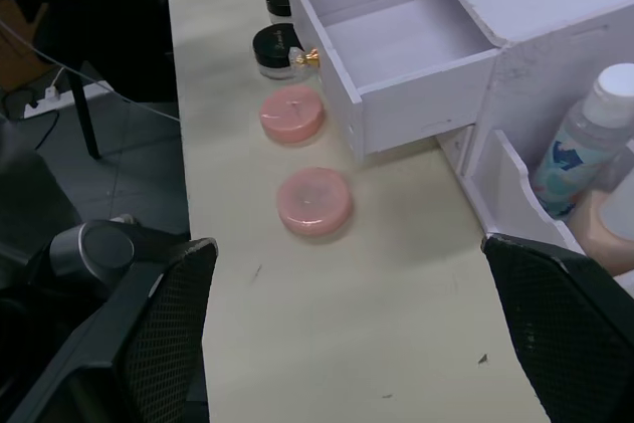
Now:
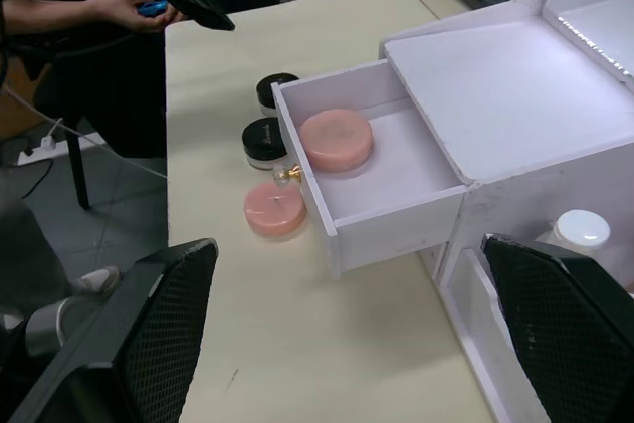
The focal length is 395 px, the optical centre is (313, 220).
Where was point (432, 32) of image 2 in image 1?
out of view
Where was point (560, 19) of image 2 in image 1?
out of view
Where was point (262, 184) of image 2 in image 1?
[277, 91]
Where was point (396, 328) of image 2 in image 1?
[419, 222]
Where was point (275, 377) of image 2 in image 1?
[299, 271]
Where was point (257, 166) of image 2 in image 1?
[270, 75]
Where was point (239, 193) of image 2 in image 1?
[253, 102]
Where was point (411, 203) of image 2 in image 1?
[439, 68]
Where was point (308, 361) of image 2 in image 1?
[332, 255]
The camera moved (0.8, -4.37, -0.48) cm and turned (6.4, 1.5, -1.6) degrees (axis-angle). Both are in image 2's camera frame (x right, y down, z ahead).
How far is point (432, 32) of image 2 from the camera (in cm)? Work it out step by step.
Same point in image 1: out of view, so can't triangulate
Depth ≈ 30.7 cm
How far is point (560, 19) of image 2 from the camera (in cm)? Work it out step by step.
Same point in image 1: out of view, so can't triangulate
Depth ≈ 28.2 cm
